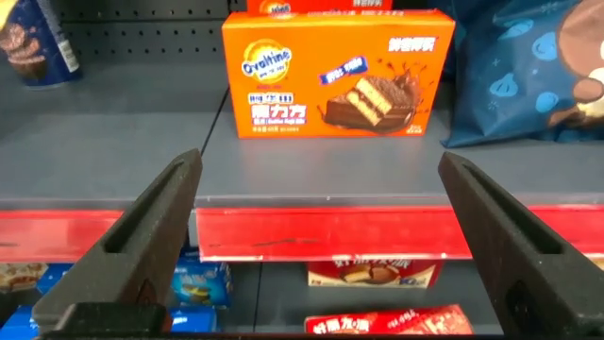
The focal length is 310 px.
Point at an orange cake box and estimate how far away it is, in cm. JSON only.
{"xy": [334, 71], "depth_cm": 25.4}
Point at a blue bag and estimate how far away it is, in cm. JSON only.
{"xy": [531, 55], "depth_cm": 23.9}
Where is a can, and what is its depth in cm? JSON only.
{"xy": [34, 42], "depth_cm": 35.4}
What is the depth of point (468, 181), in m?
0.103
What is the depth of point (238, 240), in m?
0.229
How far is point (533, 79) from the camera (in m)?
0.239
